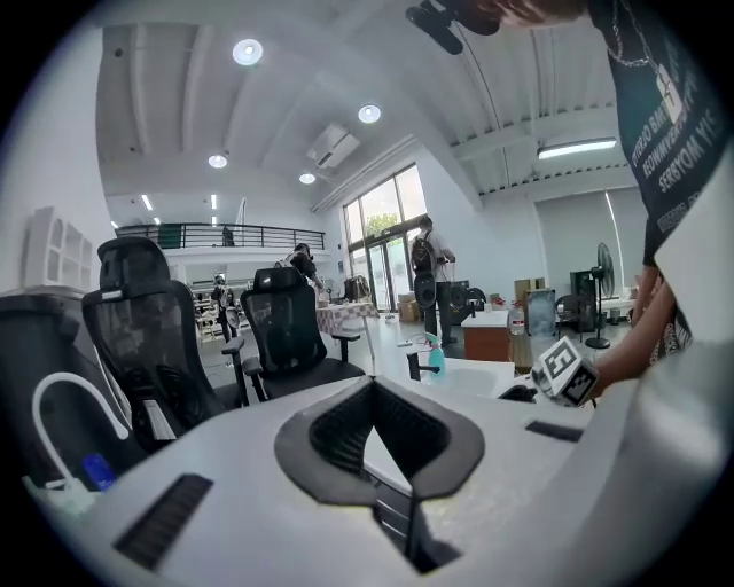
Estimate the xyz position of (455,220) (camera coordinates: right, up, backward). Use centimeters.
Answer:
(207.8, 171.4, -370.2)

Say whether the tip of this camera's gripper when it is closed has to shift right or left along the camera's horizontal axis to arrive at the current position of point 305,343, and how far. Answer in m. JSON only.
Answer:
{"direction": "left", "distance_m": 0.451}

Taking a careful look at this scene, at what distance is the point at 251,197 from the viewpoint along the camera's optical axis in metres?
5.175

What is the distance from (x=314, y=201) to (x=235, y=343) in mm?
7588

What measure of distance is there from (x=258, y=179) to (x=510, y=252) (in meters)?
8.162

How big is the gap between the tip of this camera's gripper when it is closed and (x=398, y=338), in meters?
3.106

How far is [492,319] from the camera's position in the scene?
1.516m

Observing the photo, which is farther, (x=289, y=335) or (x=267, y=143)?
(x=267, y=143)

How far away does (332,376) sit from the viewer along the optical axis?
921mm

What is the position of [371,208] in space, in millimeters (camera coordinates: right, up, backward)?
(90, 2982, -5750)

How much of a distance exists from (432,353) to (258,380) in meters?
0.888

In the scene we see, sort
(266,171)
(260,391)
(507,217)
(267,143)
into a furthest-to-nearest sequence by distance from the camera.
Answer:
(266,171), (267,143), (507,217), (260,391)

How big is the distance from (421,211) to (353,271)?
3.219 metres

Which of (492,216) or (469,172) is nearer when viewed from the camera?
(469,172)

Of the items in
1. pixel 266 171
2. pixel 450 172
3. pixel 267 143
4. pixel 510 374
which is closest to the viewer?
pixel 510 374

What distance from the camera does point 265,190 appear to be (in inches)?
214.09

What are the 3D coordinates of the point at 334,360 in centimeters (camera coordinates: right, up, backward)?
(-23.4, -46.8, -113.4)

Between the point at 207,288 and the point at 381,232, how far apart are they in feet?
20.409

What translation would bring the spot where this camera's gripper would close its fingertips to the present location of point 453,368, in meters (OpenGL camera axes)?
(0.415, -0.326, -0.662)

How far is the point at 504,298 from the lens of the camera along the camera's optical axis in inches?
126.04

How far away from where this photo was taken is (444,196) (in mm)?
3772

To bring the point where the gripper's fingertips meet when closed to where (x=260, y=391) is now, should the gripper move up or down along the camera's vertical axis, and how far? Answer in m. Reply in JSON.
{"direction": "down", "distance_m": 0.474}

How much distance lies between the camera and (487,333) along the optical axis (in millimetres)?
1383

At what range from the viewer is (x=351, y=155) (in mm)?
4996

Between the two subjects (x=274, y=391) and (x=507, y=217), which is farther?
(x=507, y=217)

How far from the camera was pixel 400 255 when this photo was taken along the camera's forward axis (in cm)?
527.0

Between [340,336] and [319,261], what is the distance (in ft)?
20.184
